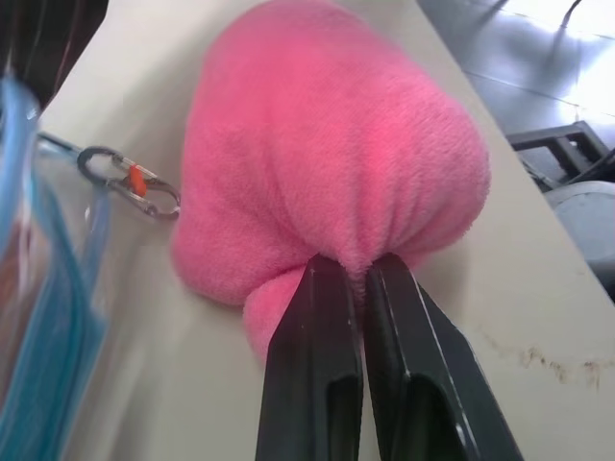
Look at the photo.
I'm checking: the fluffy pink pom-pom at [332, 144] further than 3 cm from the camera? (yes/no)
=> yes
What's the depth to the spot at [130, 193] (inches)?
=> 5.8
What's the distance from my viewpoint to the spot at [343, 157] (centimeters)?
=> 8.1
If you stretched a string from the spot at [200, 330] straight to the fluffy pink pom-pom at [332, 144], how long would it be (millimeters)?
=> 85
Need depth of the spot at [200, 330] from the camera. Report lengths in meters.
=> 0.131
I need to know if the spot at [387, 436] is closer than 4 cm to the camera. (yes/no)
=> no
